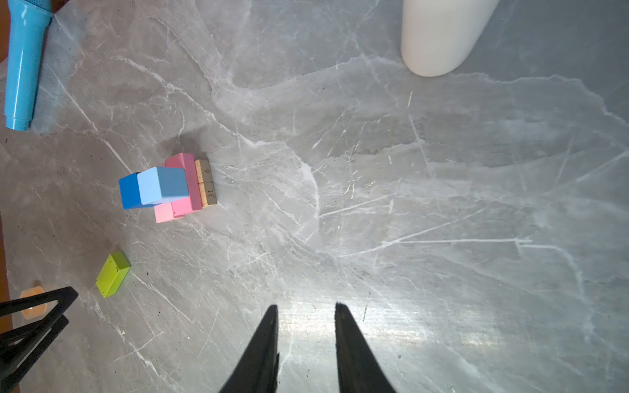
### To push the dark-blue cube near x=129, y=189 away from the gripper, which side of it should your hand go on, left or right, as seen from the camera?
right

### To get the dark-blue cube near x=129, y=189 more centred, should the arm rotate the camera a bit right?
no

